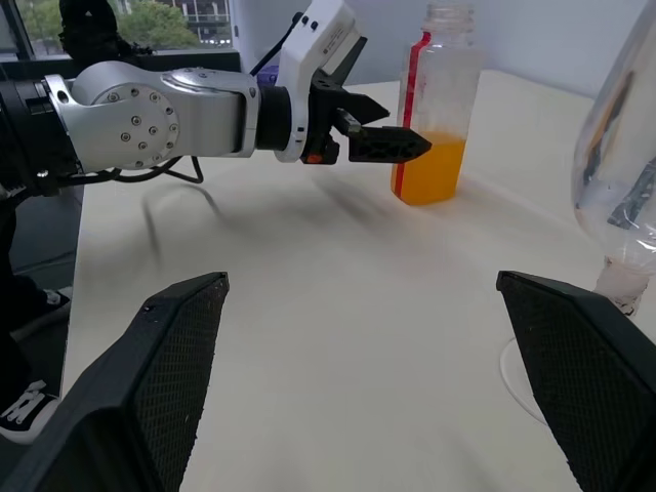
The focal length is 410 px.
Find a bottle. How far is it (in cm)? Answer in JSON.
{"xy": [441, 74], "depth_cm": 31.4}
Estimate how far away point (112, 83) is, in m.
0.244
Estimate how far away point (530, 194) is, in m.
0.386
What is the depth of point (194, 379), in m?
0.079
